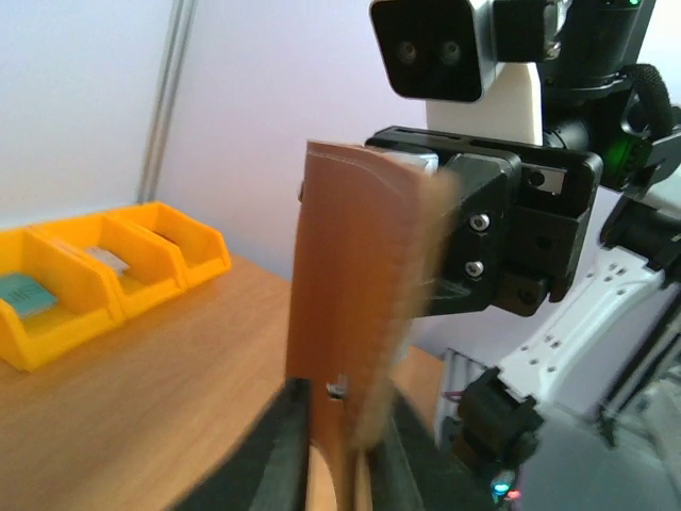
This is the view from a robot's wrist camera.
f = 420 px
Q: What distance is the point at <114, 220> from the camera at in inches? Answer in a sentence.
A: The camera is 25.0 inches from the point at <114, 220>.
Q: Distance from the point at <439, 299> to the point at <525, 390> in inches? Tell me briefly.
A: About 13.6 inches, straight-line.
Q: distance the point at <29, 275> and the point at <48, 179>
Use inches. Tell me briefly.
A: Estimated: 9.5 inches.
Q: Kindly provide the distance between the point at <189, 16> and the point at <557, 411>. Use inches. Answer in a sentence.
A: The distance is about 39.4 inches.
